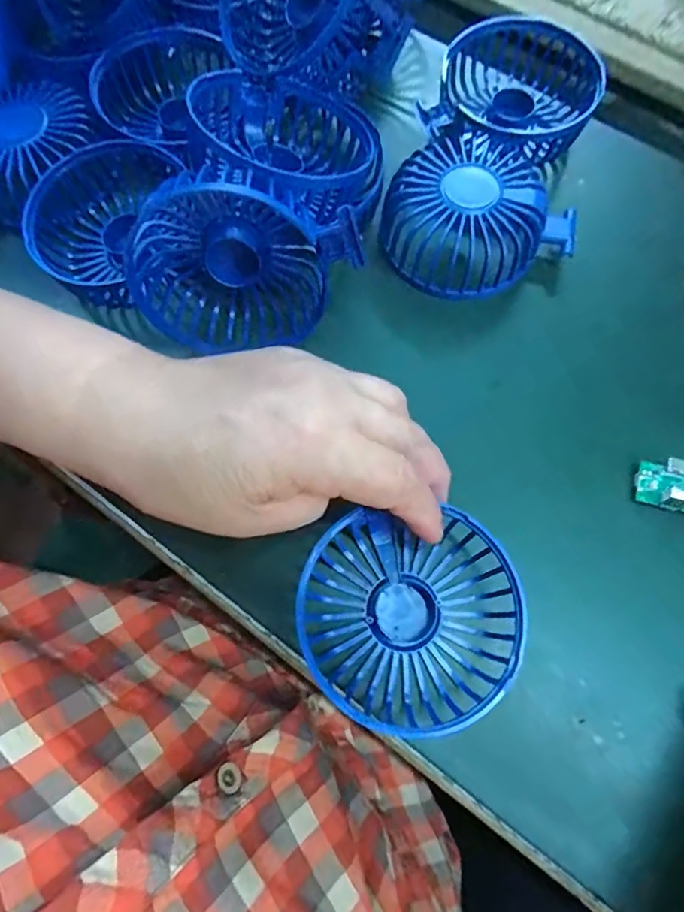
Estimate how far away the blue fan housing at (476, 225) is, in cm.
28.1
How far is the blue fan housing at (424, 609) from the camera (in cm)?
21.7
